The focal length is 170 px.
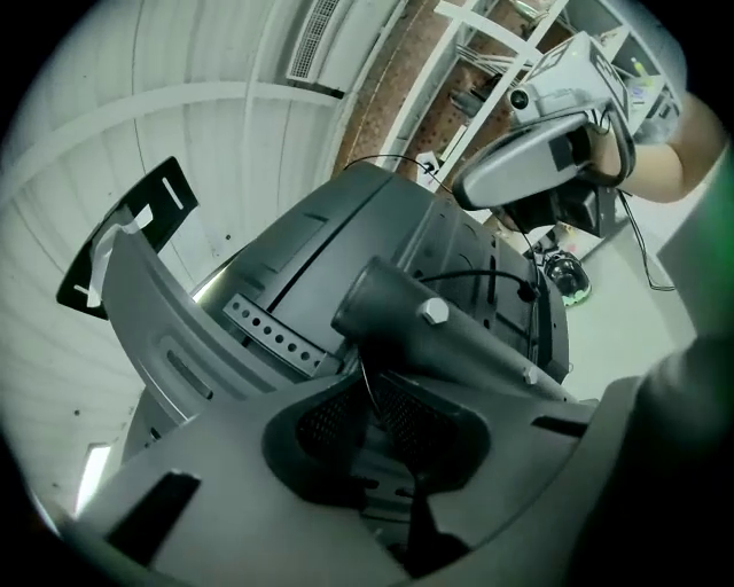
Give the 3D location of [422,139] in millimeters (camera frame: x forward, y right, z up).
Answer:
(1291, 525, 1423)

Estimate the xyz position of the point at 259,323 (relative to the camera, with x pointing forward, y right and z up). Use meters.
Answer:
(0.164, -0.114, -0.037)

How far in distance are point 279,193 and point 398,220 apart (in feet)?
6.42

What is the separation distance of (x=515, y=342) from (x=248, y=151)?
1.88 m

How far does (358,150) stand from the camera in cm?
156.7

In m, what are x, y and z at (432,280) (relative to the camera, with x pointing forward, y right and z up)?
(0.157, 0.062, 0.008)

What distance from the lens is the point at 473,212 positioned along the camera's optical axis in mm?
1119

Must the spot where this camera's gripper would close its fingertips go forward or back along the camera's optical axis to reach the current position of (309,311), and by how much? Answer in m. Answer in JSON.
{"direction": "forward", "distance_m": 0.097}

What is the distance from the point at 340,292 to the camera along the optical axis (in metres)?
0.23

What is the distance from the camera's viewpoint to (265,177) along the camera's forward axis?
4.457ft

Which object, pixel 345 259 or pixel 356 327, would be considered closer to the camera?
pixel 356 327

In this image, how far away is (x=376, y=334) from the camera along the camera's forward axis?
0.315ft

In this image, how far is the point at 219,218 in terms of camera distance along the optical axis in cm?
116.2

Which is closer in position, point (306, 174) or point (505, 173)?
point (505, 173)

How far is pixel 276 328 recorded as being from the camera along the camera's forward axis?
0.16 meters

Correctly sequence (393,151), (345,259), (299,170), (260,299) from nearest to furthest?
(260,299) < (345,259) < (393,151) < (299,170)

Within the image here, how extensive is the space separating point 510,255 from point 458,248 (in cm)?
33.2

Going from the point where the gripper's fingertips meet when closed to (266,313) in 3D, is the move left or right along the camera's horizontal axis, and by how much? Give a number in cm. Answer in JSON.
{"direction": "left", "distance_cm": 11.5}

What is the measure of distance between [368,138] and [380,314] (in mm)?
2068

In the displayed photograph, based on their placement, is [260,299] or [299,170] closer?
[260,299]

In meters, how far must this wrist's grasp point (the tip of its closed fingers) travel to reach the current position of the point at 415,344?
0.04

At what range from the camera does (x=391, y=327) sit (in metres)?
0.09

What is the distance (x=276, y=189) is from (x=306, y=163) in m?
0.48

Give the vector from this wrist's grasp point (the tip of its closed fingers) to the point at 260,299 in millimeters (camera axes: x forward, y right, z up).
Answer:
(96, -148, 39)

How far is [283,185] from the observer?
5.412ft

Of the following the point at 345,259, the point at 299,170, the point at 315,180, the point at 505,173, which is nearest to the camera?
the point at 505,173

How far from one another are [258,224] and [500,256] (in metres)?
2.13
